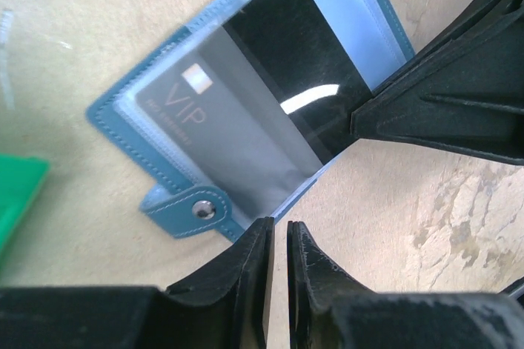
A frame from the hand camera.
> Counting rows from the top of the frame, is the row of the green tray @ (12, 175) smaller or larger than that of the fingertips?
smaller
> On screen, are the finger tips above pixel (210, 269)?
yes
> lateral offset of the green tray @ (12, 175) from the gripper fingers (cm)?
left 8.0 cm
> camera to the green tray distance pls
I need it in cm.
approximately 9.7 cm
